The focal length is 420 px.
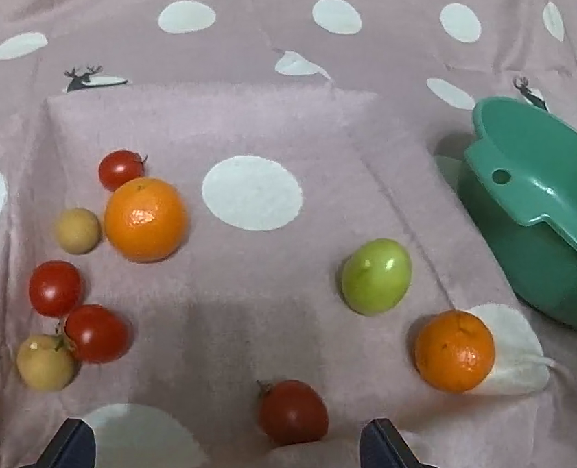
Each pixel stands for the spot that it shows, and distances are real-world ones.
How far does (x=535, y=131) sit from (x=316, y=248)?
0.260 metres

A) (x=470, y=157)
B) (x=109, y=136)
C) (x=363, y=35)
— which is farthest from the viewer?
(x=363, y=35)

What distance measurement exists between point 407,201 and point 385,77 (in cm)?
24.0

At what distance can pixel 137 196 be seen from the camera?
0.689 feet

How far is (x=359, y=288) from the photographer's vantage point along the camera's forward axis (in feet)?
0.707

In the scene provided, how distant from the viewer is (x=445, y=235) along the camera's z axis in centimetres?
26.0

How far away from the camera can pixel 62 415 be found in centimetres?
16.0

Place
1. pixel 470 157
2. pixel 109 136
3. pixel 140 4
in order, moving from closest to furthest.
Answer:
pixel 470 157 < pixel 109 136 < pixel 140 4

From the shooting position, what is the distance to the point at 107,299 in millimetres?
208

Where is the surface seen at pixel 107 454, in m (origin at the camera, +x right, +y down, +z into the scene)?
(-0.074, 0.090, 0.146)

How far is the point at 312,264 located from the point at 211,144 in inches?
4.88

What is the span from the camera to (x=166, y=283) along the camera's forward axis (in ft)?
0.733

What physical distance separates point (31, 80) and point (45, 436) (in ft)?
1.141

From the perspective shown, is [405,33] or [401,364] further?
[405,33]

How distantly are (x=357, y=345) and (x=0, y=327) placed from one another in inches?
7.16

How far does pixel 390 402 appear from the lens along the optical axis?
199 mm

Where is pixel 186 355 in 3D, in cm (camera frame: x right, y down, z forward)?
(-5.0, 5.9, 19.7)

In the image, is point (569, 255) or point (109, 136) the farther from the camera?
point (109, 136)

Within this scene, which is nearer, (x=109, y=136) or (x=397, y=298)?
(x=397, y=298)

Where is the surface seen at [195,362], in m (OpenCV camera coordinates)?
(-0.045, 0.062, 0.196)

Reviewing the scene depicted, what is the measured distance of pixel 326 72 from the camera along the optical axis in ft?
1.395

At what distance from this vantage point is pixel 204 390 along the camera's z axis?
18.7cm

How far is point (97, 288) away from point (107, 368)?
0.050 meters
